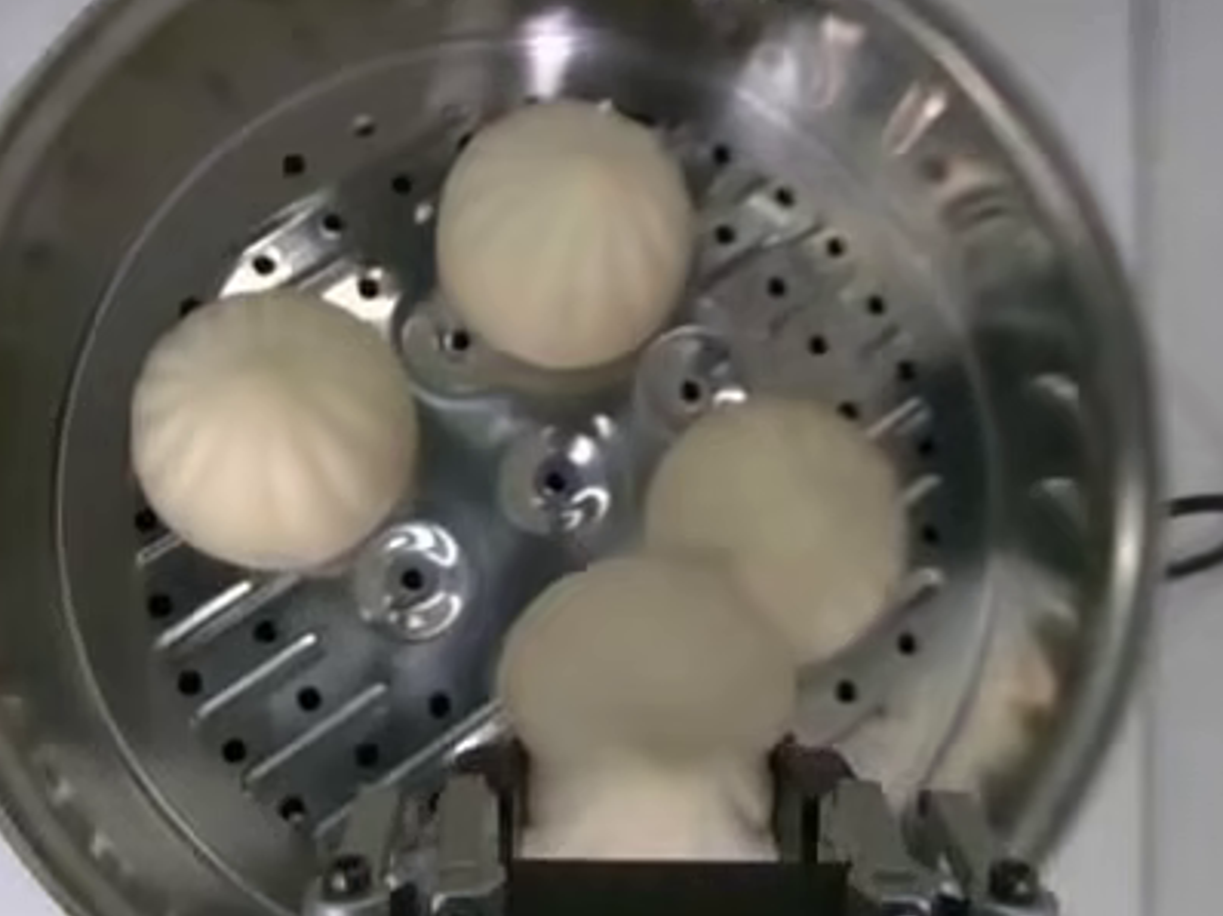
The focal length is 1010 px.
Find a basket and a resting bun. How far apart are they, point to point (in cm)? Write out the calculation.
Basket: at (265, 680), depth ≈ 29.0 cm
Resting bun: at (775, 524), depth ≈ 26.2 cm
Gap in the image plane ≈ 14.9 cm
Depth gap = 29.0 - 26.2 = 2.8 cm
Total distance = √(gap in the image plane² + depth gap²) = √(14.9² + 2.8²) = 15.2 cm
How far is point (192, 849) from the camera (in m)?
0.27
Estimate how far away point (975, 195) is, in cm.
27.4
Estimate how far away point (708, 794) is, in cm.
22.3
